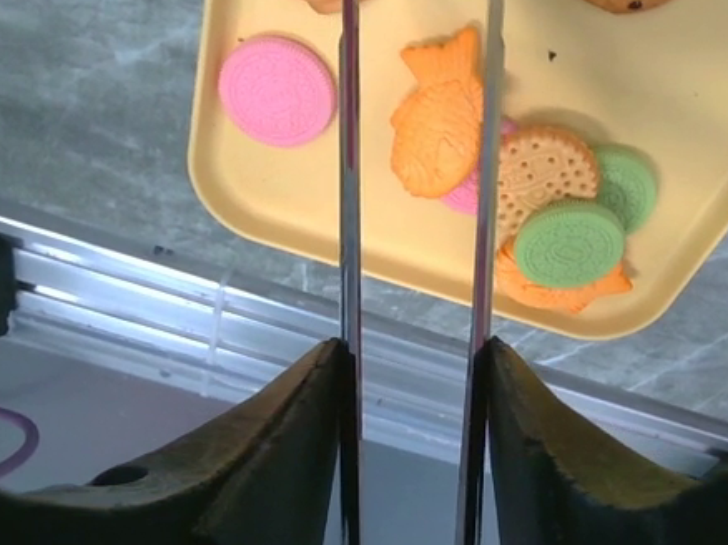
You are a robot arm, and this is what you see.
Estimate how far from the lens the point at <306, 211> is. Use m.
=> 0.299 m.
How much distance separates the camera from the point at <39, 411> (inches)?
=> 16.8 in.
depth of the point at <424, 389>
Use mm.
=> 366 mm.
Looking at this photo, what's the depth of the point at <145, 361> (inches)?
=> 15.1 in.
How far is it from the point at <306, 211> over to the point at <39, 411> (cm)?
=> 24.4 cm.
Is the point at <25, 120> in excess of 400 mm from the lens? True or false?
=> False.
